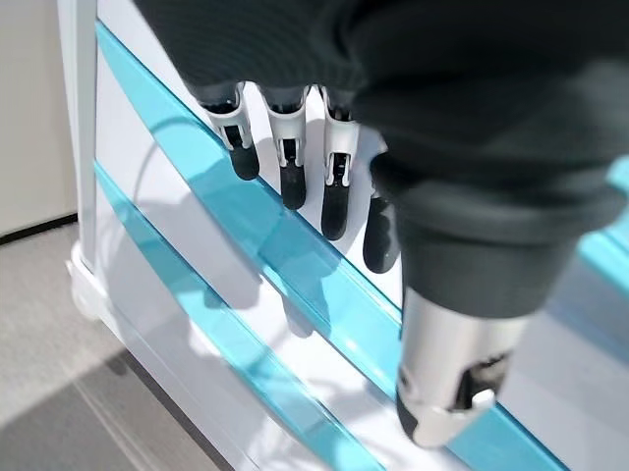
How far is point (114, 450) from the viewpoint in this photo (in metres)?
0.452

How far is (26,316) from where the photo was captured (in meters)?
0.495

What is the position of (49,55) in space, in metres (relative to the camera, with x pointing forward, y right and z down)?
(0.405, -0.351, -0.276)

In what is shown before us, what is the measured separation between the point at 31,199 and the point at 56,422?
0.388 m

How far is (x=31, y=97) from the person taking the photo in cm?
42.7

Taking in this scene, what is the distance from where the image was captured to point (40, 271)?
541 mm

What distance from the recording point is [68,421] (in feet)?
1.464

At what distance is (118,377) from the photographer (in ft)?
1.669

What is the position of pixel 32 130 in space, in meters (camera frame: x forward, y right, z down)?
(0.459, -0.422, -0.197)

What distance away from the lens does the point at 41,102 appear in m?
0.441

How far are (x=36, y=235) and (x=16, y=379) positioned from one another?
267 millimetres

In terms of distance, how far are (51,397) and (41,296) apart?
0.579 feet

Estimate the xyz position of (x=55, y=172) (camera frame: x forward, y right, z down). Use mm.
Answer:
(538, -453, -155)

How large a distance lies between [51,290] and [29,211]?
0.162 metres

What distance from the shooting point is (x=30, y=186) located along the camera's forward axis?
1.733 ft

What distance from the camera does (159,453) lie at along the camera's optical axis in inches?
18.72

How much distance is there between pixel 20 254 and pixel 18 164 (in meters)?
0.162

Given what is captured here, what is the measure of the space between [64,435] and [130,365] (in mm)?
123
